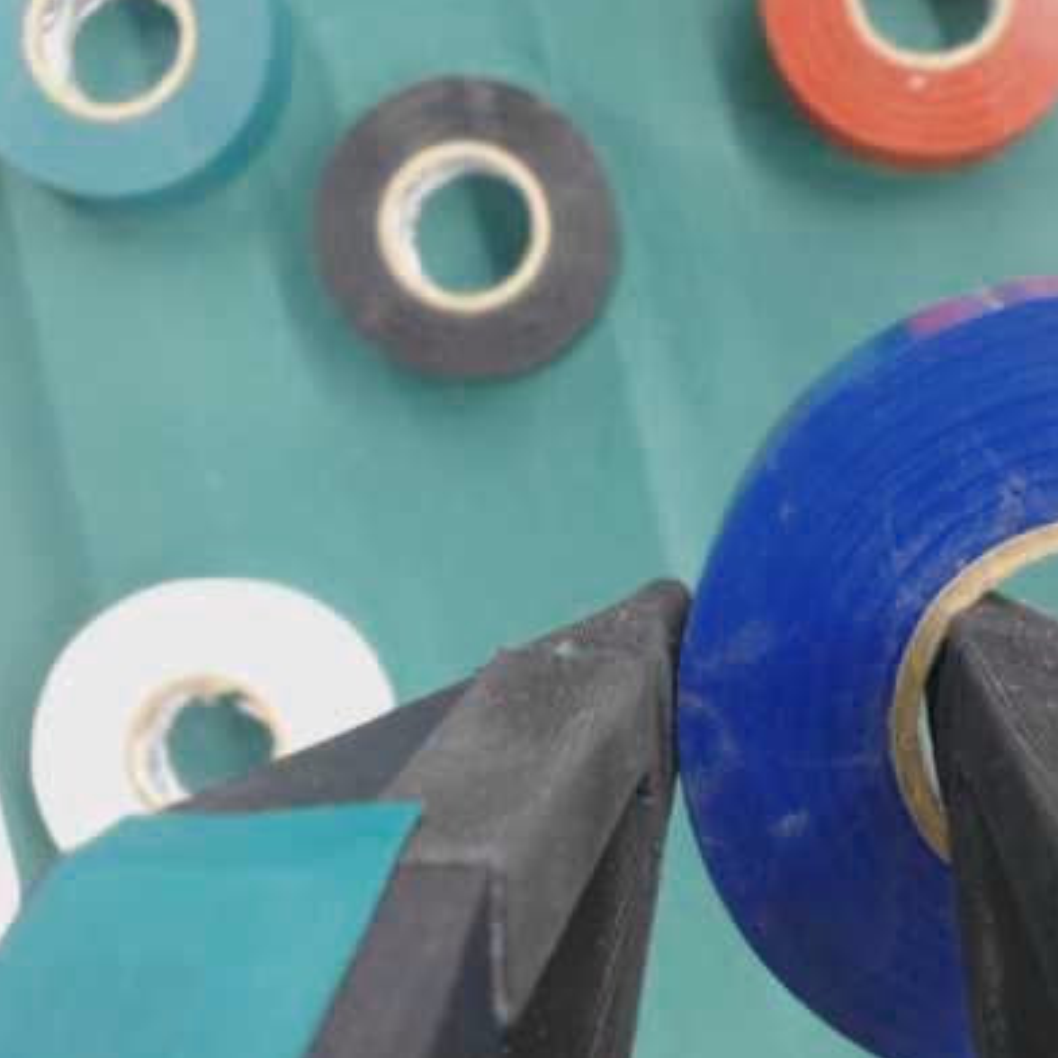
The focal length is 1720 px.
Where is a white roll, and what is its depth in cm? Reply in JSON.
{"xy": [176, 646], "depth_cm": 37.9}
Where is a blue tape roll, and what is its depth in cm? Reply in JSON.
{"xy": [1035, 403], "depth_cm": 14.0}
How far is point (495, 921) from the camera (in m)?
0.089
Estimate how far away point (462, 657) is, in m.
0.399
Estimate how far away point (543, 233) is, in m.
0.381
